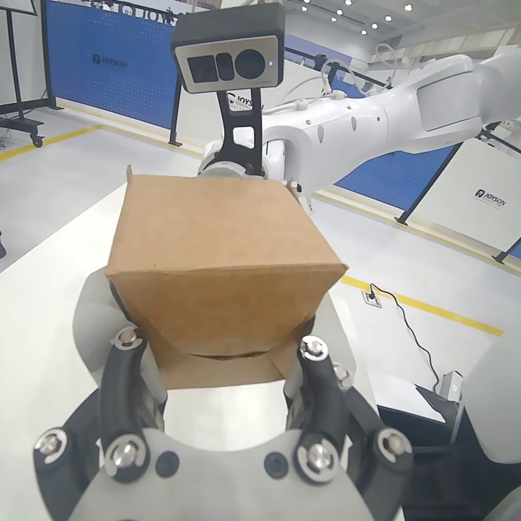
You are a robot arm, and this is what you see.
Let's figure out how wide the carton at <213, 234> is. around 2.9 inches
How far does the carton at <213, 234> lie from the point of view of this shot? around 3.6 inches
